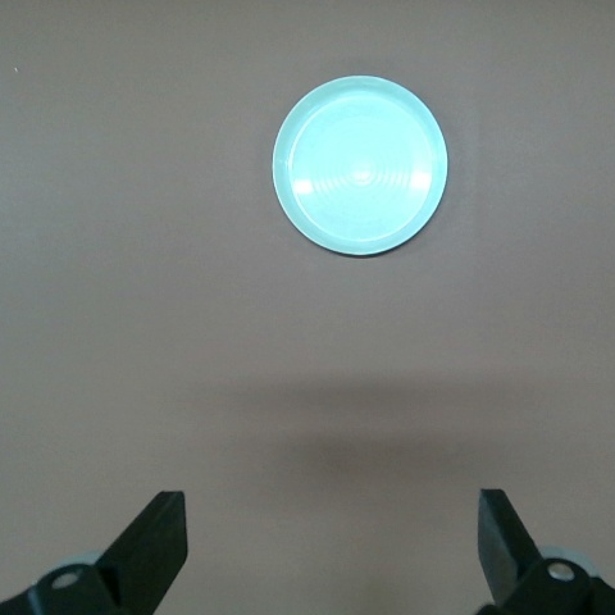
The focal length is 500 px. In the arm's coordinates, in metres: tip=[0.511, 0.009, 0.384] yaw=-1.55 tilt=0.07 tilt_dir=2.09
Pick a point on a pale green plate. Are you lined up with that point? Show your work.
Pale green plate: pixel (358, 163)
Where the gripper would land: (377, 325)
Gap right in the image ≈ -0.018 m
Gap up in the image ≈ 0.176 m
Image right, in the arm's axes = (cos(yaw), sin(yaw)) = (cos(-1.55), sin(-1.55)) = (0.021, -1.000)
Image up, in the arm's axes = (-sin(yaw), cos(yaw)) = (1.000, 0.021)
Move = gap right × image right + gap up × image up = -0.018 × (0.021, -1.000) + 0.176 × (1.000, 0.021) = (0.176, 0.022) m
Goal = tip + move = (0.511, 0.009) + (0.176, 0.022) = (0.687, 0.031) m
Length of the move = √(0.176² + 0.022²) = 0.177 m
Lined up (within 0.02 m)? 0.177 ≥ 0.02, so no
